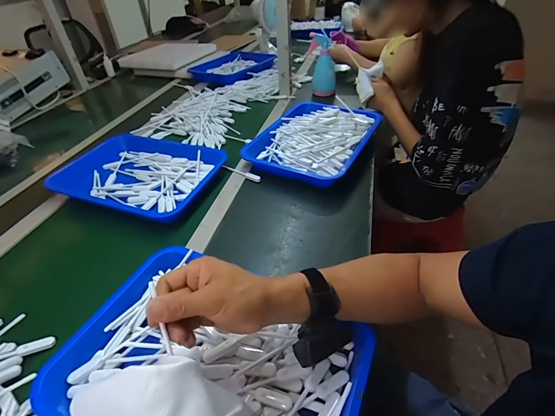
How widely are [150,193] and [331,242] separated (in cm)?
42.1

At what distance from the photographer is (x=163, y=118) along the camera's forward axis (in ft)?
3.32

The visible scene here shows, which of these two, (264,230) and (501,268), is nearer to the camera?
(501,268)

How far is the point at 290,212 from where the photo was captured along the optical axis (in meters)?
0.64

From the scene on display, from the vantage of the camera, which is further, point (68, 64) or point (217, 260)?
point (68, 64)

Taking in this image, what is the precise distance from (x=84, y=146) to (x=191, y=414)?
0.85 metres

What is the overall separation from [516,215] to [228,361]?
6.663 feet

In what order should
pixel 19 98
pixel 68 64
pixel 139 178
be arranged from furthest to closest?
pixel 68 64 → pixel 19 98 → pixel 139 178

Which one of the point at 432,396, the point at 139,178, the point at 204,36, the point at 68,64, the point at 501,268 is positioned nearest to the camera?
the point at 501,268

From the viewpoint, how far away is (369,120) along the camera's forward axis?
33.86 inches

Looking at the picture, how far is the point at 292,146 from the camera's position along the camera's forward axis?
2.485ft

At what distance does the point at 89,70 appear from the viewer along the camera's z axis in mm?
1453

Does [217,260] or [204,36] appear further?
[204,36]

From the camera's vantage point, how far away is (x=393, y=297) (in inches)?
15.16

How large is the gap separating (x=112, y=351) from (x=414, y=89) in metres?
1.35

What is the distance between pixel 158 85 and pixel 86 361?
4.388ft

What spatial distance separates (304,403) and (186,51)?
1.59 meters

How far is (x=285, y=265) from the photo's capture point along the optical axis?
539 millimetres

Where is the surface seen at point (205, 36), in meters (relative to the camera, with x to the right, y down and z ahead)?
(-0.469, -1.109, 1.969)

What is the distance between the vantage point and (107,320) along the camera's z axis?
0.44m

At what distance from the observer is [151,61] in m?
1.33

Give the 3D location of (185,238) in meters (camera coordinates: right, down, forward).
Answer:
(-0.230, 0.076, 0.762)

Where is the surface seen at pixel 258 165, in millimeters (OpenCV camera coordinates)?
(-44, -101, 721)
